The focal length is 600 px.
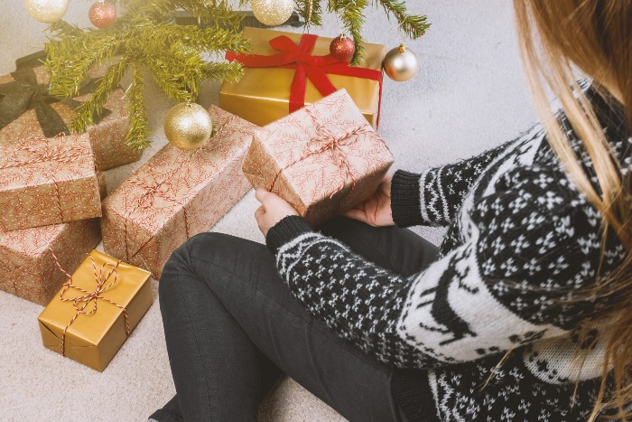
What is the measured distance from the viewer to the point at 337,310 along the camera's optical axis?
0.74 meters

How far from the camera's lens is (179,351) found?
901 mm

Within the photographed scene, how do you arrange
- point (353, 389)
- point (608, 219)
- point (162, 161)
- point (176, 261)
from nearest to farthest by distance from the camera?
point (608, 219)
point (353, 389)
point (176, 261)
point (162, 161)

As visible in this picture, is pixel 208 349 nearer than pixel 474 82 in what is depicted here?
Yes

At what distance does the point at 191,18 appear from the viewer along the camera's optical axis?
1.58 m

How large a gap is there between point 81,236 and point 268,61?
1.85ft

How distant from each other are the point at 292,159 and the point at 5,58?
999mm

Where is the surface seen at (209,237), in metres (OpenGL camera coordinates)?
(-0.17, -0.04, -0.98)

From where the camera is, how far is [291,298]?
0.86 m

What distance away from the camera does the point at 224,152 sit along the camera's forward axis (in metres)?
1.24

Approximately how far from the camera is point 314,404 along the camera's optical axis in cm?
112

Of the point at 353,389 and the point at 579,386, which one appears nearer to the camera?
the point at 579,386

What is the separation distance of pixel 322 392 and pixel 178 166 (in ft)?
1.86

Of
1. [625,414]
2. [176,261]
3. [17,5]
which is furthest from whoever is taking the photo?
[17,5]

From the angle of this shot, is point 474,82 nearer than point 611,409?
No

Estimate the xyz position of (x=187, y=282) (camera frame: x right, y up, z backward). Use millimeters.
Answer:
(-202, -112, -942)

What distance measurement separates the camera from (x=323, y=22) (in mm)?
1781

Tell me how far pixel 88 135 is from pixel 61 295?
0.98 feet

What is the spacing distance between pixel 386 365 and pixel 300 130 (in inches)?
16.1

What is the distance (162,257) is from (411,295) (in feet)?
2.15

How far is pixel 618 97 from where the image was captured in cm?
50

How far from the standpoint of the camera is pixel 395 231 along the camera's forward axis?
3.31 ft

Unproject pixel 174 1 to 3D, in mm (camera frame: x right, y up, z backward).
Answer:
(-276, 408, -1170)
